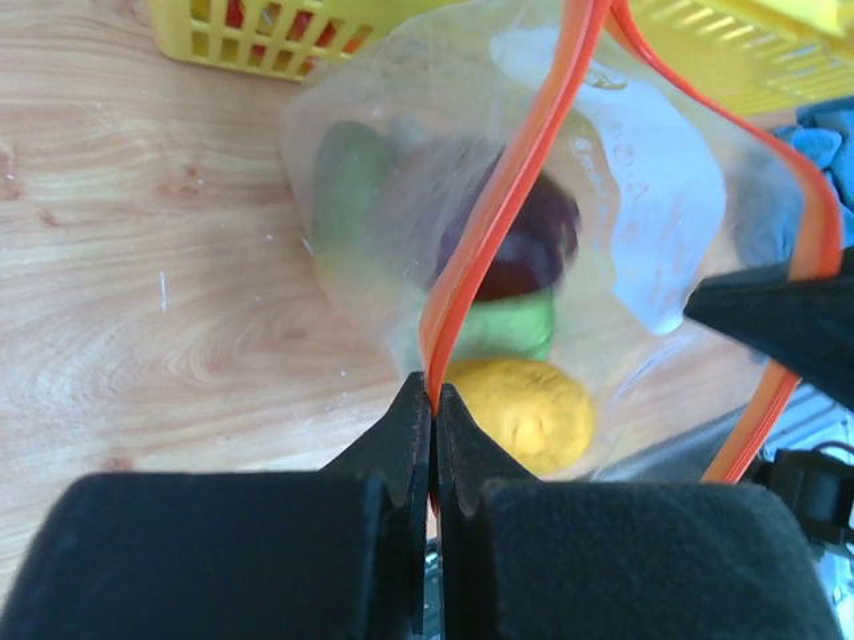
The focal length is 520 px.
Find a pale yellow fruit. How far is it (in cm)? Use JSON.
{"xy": [538, 412], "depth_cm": 22.4}
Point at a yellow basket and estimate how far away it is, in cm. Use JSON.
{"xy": [761, 56], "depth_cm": 26.3}
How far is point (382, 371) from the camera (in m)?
0.37
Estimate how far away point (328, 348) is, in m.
0.35
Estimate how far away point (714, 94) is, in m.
0.33
